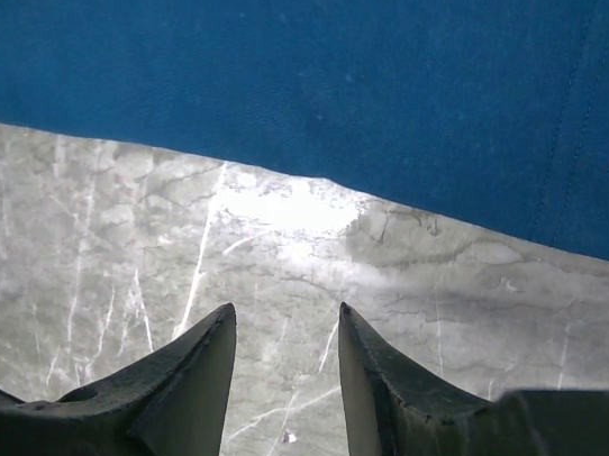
<question>what's the side-to-side gap from the fingers to the blue hem near 303,96
Reply in plain English.</question>
<answer>Lining my fingers up with the blue hem near 303,96 takes a sideways move of 0.2 in right.</answer>
<question>gripper pushed 5 in where it points... still short of the blue hem near 303,96? Yes or no?</question>
<answer>no</answer>
